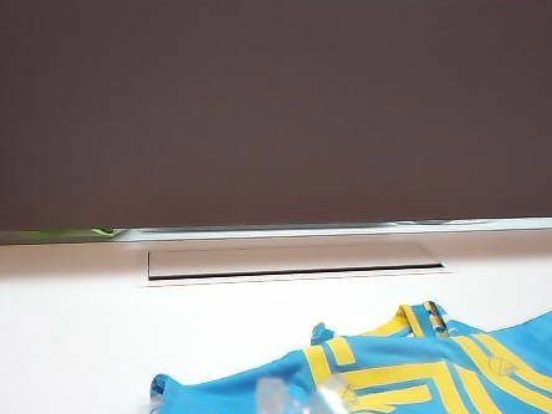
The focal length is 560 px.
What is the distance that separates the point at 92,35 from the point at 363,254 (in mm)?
427

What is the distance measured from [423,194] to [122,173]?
420 millimetres

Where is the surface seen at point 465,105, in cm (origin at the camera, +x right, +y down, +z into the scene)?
(25.9, -13.9, 77.7)

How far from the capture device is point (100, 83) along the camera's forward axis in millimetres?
681

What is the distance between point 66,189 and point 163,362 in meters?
0.334

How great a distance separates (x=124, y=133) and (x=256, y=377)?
0.397 metres

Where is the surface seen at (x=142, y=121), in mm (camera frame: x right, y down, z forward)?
(-166, -106, 705)

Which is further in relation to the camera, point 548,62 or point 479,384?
point 548,62

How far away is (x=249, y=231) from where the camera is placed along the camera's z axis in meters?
0.818

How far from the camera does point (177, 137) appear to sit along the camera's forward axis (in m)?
0.720

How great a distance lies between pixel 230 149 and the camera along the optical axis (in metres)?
0.739

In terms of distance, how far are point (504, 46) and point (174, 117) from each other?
1.453 ft

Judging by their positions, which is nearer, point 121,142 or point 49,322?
point 49,322

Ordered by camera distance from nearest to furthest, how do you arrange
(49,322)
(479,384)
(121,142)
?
(479,384) < (49,322) < (121,142)

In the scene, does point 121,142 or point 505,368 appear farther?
point 121,142

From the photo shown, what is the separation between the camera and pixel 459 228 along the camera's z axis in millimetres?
870

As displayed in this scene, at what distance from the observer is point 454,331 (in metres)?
0.526

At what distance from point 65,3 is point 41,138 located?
161 mm

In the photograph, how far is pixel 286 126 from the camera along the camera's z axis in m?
0.740

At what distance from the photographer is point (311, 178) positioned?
77.5 centimetres

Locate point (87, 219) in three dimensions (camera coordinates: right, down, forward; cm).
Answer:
(-24.8, 1.7, 74.4)

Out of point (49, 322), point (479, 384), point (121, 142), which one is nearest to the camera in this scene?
point (479, 384)

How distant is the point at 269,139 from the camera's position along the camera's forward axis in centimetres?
74.3
